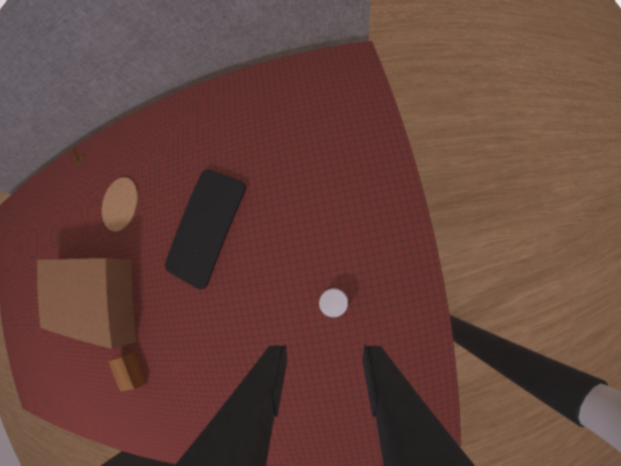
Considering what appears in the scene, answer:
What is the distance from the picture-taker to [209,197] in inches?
14.66

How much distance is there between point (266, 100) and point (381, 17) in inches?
58.78

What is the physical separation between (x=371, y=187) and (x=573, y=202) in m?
1.469

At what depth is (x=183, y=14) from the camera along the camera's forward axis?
1.004ft

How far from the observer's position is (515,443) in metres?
0.900

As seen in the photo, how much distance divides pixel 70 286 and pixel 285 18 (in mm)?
559

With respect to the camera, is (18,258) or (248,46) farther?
(18,258)

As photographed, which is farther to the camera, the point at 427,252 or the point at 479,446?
the point at 479,446

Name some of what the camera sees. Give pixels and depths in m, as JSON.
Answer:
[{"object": "phone", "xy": [204, 227], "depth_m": 0.368}, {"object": "cap", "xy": [333, 302], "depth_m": 0.322}, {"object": "coaster", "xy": [119, 204], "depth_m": 0.403}, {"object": "box", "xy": [87, 299], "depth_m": 0.331}, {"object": "block", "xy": [127, 372], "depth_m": 0.335}]

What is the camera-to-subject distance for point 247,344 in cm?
34.8

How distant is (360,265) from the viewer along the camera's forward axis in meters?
0.340

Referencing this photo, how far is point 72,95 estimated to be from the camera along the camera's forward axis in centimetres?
36.9

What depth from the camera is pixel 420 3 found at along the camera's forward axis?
1.286 meters

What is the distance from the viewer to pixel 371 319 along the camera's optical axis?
0.330 meters

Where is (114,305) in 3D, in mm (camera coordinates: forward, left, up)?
(340, 291, -106)

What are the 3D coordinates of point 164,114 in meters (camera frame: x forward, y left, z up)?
(0.418, 0.257, 0.206)

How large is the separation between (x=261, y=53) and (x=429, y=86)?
43.61 inches

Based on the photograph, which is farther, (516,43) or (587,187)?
(516,43)
